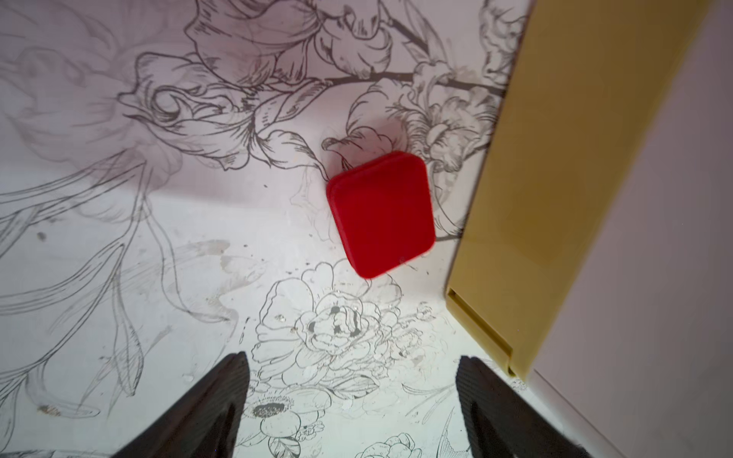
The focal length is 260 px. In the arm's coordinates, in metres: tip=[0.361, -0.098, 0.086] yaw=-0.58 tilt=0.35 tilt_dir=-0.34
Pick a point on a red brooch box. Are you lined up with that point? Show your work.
Red brooch box: pixel (380, 214)
Spot straight below the gripper: (314, 265)
Gap right in the image ≈ 0.033 m
Gap up in the image ≈ 0.036 m
Image right, in the arm's axes = (cos(yaw), sin(yaw)) = (cos(-0.58), sin(-0.58)) = (0.836, -0.548)
Image up, in the arm's axes = (-sin(yaw), cos(yaw)) = (0.548, 0.836)
Move = gap right × image right + gap up × image up = 0.033 × (0.836, -0.548) + 0.036 × (0.548, 0.836) = (0.047, 0.012) m
Goal = tip + move = (0.361, -0.098) + (0.047, 0.012) = (0.408, -0.086) m
Length of the move = √(0.047² + 0.012²) = 0.049 m
Lined up (within 0.02 m)? 0.049 ≥ 0.02, so no
